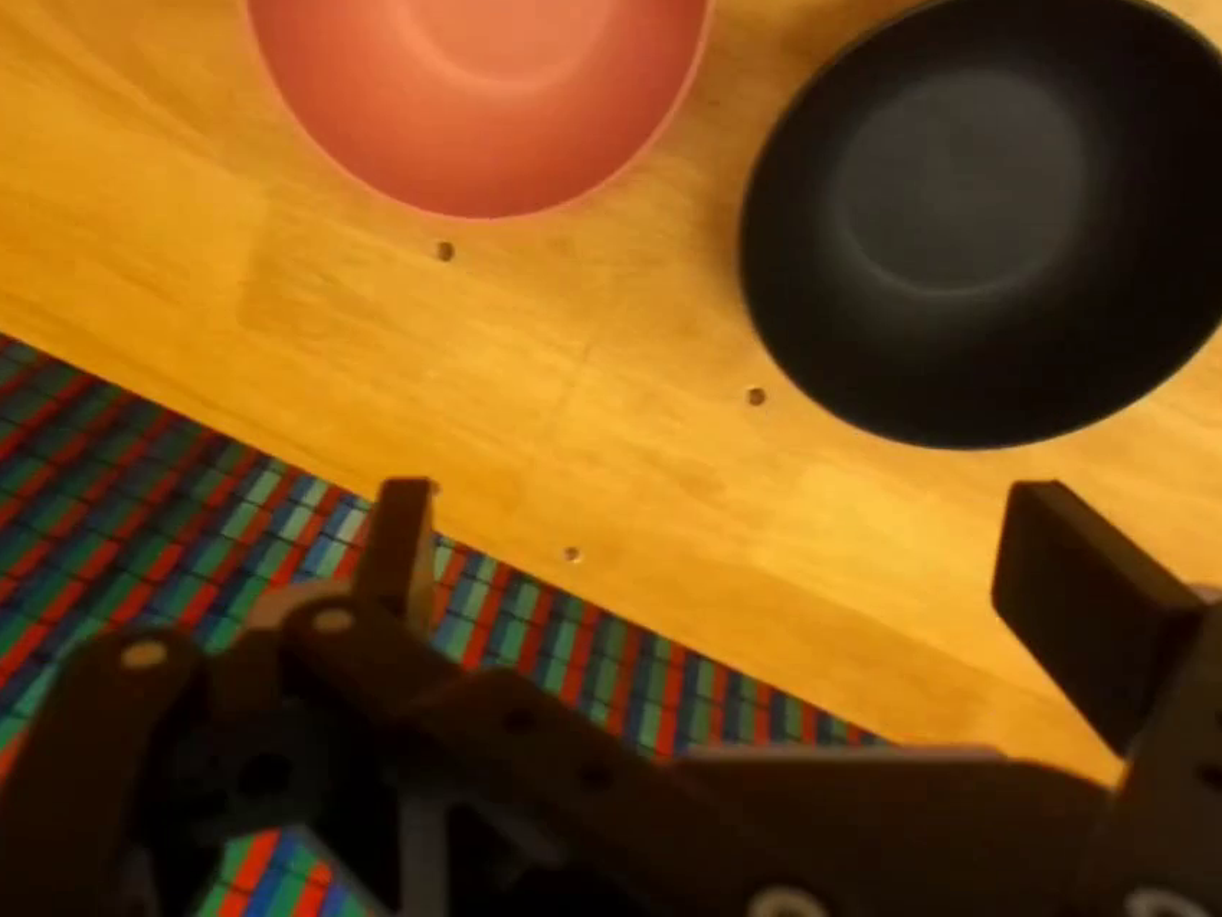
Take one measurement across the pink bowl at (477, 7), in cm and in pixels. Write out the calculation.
Physical span ≈ 16.5 cm
Edges: (261, 49), (701, 49)
Span in the image = 701 − 261 = 440 px
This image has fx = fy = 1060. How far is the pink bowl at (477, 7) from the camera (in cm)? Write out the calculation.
Depth = focal length × physical span ÷ span in the image = 1060 × 16.5 ÷ 440 = 39.8 cm
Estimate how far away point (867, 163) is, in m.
0.429
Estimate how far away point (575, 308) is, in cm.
49.3
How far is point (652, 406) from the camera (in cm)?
51.0
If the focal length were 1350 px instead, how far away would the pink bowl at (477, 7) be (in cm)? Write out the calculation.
Depth = focal length × physical span ÷ span in the image = 1350 × 16.5 ÷ 440 = 50.6 cm
